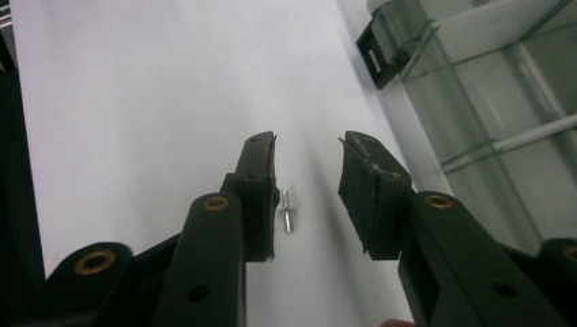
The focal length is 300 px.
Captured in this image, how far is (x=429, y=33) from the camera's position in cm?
10.8

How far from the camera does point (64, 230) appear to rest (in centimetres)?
15.0

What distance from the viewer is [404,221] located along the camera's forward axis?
0.078 metres

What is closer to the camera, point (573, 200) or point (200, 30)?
point (573, 200)

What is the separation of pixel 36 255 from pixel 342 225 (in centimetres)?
15.6

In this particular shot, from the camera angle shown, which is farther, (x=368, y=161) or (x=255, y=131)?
(x=255, y=131)

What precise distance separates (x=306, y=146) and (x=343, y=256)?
0.055 metres

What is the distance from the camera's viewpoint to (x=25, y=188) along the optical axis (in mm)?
157

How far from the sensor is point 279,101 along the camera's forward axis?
153mm

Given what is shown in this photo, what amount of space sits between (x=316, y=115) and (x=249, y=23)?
66mm

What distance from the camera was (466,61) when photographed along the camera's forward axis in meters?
0.147

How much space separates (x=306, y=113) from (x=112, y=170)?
0.106 meters

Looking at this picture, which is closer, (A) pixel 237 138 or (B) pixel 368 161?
(B) pixel 368 161

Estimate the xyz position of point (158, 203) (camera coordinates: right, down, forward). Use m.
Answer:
(-0.065, 0.020, 0.148)

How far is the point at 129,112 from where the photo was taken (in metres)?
0.160

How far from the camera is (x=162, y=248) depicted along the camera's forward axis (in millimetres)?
69

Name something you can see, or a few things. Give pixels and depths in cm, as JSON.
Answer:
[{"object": "small silver screw", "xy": [289, 210], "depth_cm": 13.9}]

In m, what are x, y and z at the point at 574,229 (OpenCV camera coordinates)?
(0.125, 0.029, 0.128)
